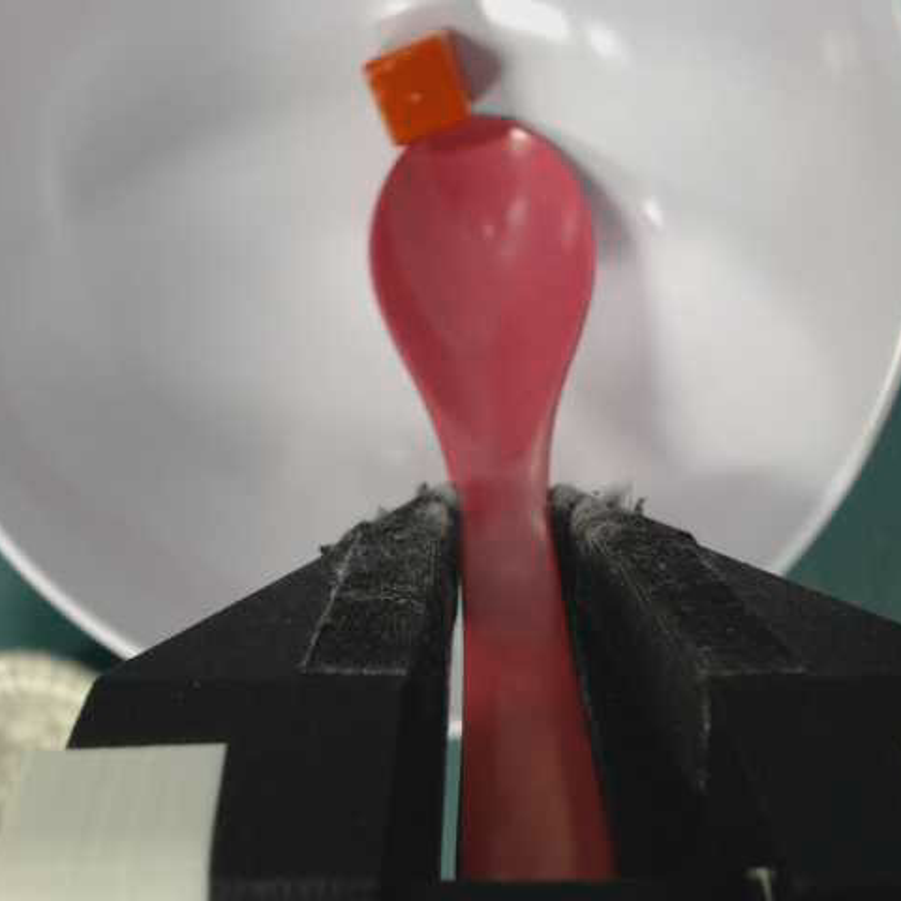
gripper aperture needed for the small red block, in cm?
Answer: 1.5
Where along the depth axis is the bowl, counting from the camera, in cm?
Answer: 21.5
